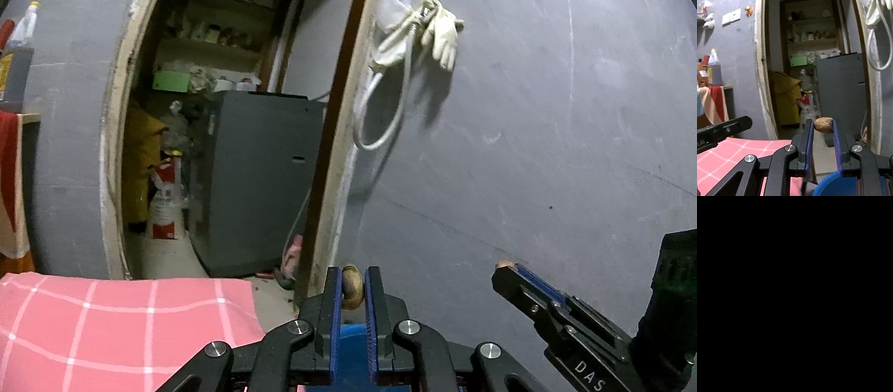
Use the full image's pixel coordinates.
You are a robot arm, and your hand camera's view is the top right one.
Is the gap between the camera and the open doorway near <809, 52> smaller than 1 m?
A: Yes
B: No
B
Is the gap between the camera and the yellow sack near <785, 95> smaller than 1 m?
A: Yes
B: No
B
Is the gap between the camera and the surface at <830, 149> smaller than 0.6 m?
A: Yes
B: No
B
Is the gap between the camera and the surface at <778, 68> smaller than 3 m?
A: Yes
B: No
A
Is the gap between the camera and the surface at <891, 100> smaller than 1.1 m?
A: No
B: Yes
B
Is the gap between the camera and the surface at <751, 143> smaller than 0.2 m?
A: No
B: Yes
A
